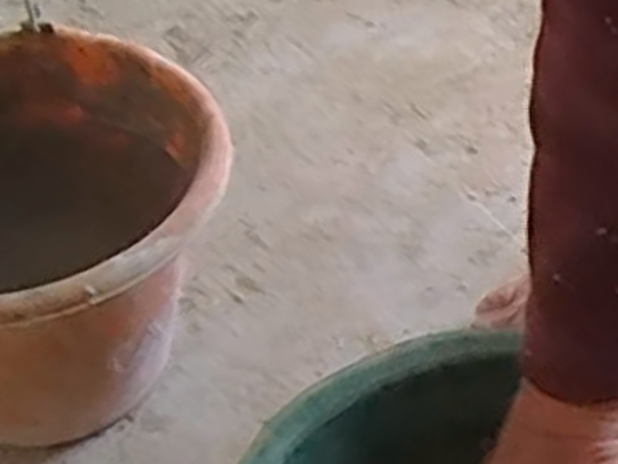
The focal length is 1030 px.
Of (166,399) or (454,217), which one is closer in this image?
(166,399)

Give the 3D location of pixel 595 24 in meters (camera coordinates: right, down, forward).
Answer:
(0.083, -0.060, 0.303)

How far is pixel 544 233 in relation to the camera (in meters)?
0.341

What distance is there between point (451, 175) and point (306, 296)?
16.5cm

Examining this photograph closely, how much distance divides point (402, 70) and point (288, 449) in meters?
0.528

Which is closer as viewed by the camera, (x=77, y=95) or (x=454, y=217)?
(x=77, y=95)

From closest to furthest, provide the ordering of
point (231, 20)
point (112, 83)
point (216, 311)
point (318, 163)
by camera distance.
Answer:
point (112, 83), point (216, 311), point (318, 163), point (231, 20)

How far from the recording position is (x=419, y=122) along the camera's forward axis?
0.835m

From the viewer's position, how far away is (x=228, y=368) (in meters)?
0.653

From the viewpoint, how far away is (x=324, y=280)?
709mm

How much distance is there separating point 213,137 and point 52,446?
208 mm

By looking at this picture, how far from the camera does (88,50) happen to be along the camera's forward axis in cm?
62.2

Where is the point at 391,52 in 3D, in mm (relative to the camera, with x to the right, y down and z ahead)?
(71, -155, 899)

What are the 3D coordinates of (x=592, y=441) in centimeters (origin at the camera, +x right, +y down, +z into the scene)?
(9.1, 6.8, 33.7)

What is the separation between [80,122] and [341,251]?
202 millimetres

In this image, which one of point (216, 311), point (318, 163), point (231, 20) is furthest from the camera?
point (231, 20)

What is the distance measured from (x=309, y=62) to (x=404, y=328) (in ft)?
1.030

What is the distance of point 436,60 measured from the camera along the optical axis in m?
0.886

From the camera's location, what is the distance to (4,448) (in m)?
0.601

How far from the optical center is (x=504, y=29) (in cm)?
91.8

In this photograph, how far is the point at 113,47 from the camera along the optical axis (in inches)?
24.14

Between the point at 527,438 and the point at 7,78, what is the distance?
419 millimetres
